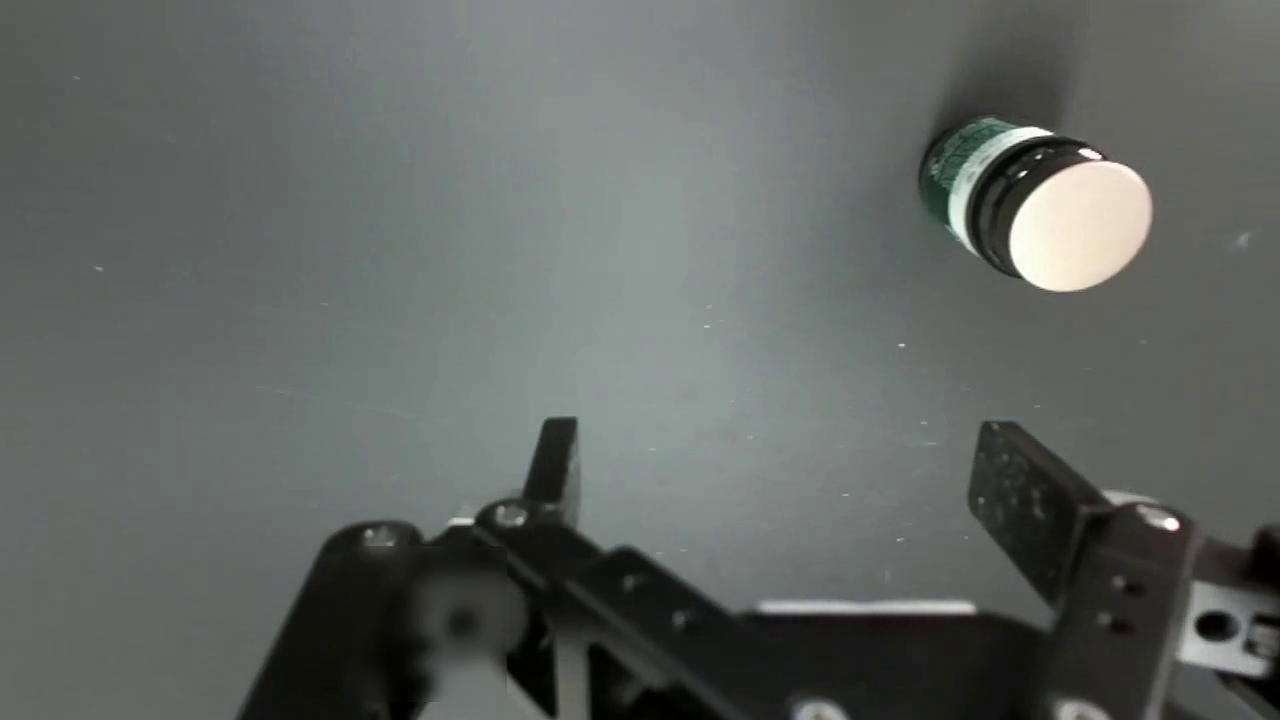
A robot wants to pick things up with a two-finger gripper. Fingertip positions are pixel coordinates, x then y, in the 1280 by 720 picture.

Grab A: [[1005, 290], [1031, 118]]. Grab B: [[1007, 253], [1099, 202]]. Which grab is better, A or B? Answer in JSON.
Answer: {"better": "A", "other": "too_narrow"}

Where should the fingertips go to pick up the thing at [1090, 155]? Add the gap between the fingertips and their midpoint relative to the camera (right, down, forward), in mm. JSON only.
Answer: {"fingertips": [[982, 287], [1105, 126]], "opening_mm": 84, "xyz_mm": [182, -70, 337]}

